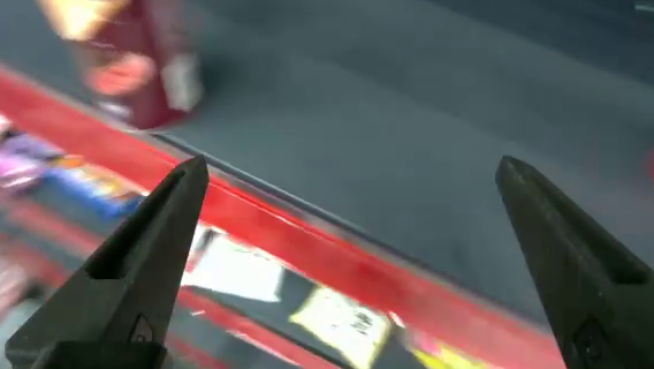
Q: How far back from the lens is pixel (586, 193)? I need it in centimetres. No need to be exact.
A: roughly 29 cm
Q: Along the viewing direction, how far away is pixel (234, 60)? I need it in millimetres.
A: roughly 308 mm
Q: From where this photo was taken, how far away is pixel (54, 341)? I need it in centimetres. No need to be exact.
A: roughly 6 cm
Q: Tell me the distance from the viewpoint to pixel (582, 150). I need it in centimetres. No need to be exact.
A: roughly 31 cm
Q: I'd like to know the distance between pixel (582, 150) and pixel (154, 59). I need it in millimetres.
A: roughly 324 mm
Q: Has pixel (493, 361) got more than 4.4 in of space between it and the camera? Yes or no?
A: yes
